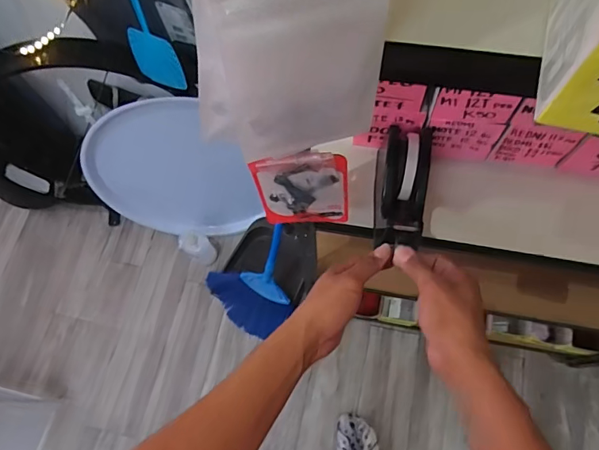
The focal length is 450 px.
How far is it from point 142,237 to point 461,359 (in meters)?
1.30

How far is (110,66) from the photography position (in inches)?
40.28

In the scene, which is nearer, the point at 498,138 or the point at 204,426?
the point at 204,426

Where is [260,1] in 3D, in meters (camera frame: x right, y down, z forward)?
(-0.022, -0.124, 0.251)

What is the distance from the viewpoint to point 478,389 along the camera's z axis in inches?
15.27

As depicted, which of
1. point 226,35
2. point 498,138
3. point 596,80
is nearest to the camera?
point 596,80

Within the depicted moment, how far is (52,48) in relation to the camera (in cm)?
93.5

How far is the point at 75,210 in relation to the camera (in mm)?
1580

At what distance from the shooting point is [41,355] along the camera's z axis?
1.40 meters

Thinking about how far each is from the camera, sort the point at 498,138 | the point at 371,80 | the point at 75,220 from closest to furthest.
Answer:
the point at 371,80 → the point at 498,138 → the point at 75,220

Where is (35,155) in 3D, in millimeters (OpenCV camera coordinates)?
(-771, -203, 1321)

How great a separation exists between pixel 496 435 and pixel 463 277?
0.478ft

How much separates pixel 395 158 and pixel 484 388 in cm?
29.1

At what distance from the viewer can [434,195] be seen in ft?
2.07

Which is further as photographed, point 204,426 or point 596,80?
point 204,426

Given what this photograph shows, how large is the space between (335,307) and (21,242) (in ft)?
4.80

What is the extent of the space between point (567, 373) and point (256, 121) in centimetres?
134.1

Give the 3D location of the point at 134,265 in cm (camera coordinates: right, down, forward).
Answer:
(-54.6, 13.4, 149.2)

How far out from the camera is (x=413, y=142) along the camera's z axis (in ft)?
1.79

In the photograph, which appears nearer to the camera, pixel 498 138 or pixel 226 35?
pixel 226 35

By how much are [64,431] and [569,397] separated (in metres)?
1.45

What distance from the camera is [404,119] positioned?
1.937 feet

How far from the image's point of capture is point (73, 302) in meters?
1.46
